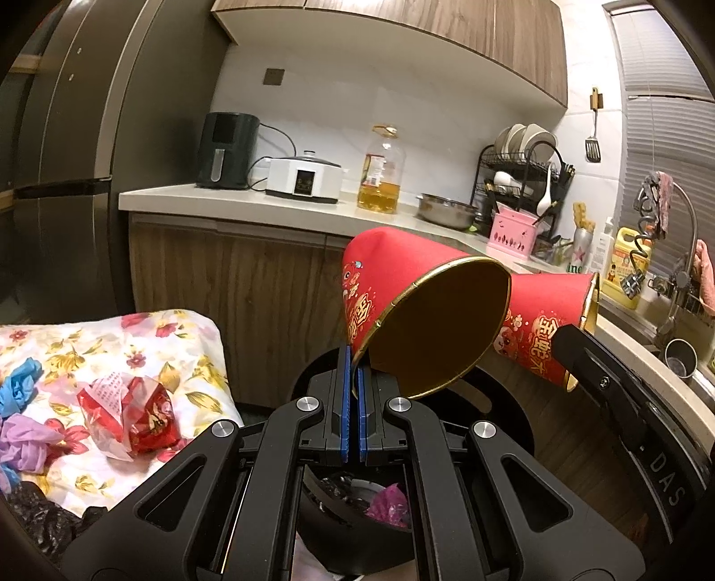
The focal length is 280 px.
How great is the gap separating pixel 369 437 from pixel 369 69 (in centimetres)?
136.0

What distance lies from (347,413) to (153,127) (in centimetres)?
99.5

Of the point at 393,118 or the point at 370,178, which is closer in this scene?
the point at 370,178

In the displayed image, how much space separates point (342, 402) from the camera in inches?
3.23

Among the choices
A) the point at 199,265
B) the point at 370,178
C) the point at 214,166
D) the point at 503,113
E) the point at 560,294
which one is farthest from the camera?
the point at 503,113

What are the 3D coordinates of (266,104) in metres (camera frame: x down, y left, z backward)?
(-0.802, 0.394, -0.975)

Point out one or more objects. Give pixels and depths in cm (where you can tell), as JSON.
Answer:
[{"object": "wooden cabinet", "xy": [250, 295], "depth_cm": 70.8}, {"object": "red wrapper", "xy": [134, 411]}, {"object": "black bag", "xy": [45, 523]}, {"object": "black trash bin", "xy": [506, 397], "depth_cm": 24.0}, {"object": "red paper cup", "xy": [393, 291], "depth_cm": 9.8}, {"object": "floral-cloth table", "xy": [134, 340], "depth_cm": 29.4}]

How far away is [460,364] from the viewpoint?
124 mm

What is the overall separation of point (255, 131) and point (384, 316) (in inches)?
42.97

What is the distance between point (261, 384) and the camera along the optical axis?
82.3 centimetres

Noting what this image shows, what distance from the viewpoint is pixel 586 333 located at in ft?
0.30

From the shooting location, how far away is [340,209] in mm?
770

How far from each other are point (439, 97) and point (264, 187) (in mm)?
917

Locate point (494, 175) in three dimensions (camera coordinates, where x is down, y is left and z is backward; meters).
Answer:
(-0.545, -0.696, -1.154)

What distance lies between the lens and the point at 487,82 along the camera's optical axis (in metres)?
0.87

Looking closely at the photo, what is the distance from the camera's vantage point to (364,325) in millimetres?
102

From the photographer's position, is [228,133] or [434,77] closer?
[228,133]

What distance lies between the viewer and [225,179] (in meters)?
0.84
